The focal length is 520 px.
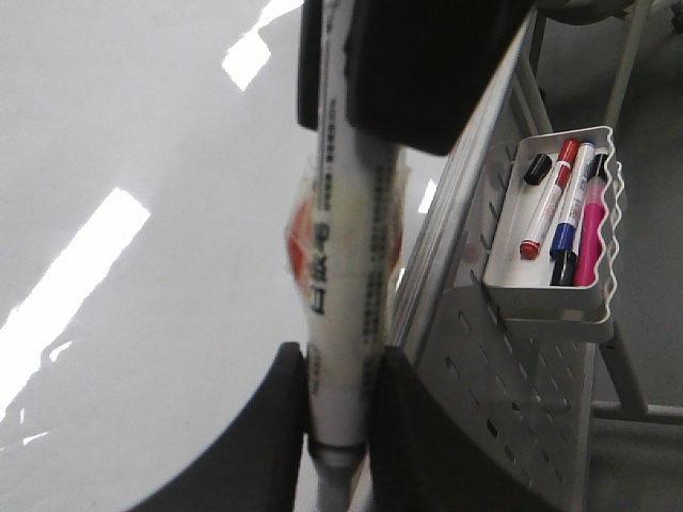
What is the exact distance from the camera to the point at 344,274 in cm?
10.2

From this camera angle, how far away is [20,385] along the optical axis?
195 mm

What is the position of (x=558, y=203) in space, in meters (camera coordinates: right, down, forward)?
(0.203, -0.030, 0.496)

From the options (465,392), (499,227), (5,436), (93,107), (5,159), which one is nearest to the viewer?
(5,436)

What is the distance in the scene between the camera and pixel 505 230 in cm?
49.3

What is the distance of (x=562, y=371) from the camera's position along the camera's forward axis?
60.2cm

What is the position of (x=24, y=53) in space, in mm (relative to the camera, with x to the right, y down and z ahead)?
(-168, -96, 281)

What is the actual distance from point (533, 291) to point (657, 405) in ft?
2.433

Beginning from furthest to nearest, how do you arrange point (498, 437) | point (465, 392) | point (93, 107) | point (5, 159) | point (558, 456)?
point (558, 456) > point (498, 437) > point (465, 392) > point (93, 107) > point (5, 159)

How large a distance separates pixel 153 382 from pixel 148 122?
13.8 centimetres

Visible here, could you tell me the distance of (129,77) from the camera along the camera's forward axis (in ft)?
0.951

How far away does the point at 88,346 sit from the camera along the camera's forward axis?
0.681 feet

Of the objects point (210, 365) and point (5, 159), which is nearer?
point (210, 365)

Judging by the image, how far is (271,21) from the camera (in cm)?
34.7

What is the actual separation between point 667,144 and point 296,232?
1601mm

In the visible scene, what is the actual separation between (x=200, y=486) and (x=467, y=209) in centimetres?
24.8

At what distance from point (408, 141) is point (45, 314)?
0.179 meters

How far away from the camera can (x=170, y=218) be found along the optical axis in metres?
0.247

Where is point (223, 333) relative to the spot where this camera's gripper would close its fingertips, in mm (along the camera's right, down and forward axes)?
(-50, 9, 106)

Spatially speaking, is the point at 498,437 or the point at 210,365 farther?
the point at 498,437

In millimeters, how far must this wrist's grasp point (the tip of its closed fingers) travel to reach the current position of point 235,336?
115

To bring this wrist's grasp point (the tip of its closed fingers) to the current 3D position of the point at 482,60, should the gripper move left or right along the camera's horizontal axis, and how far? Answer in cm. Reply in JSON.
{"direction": "right", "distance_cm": 2.5}

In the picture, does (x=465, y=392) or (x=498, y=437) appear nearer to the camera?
(x=465, y=392)

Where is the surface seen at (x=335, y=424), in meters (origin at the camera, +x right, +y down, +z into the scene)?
(-0.001, 0.038, 0.107)

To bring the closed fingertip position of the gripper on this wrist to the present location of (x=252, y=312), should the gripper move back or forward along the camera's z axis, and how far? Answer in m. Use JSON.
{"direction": "forward", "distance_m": 0.114}

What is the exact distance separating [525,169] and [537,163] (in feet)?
0.049

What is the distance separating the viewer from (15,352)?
0.658 feet
